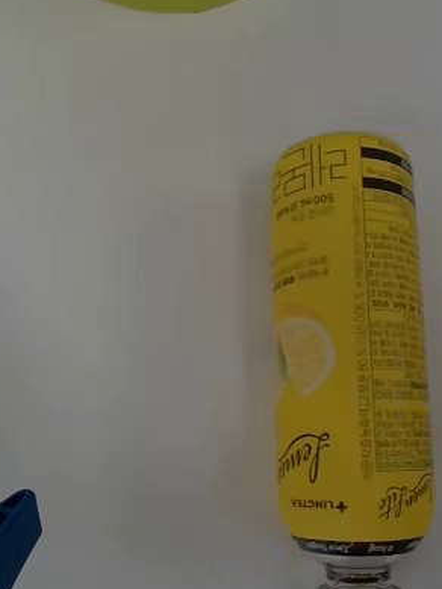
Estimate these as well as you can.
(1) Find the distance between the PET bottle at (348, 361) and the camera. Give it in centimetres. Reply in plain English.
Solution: In camera coordinates, the PET bottle at (348, 361) has a depth of 22.1 cm.
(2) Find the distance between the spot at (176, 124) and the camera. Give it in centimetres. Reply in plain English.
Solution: In camera coordinates, the spot at (176, 124) has a depth of 31.5 cm.
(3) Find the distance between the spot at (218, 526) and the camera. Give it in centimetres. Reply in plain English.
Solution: In camera coordinates, the spot at (218, 526) has a depth of 25.9 cm.
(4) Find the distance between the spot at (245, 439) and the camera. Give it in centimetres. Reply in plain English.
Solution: In camera coordinates, the spot at (245, 439) has a depth of 27.0 cm.
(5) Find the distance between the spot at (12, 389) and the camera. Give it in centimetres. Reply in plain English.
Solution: In camera coordinates, the spot at (12, 389) has a depth of 27.3 cm.
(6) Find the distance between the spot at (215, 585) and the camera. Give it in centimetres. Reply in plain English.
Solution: In camera coordinates, the spot at (215, 585) has a depth of 25.2 cm.
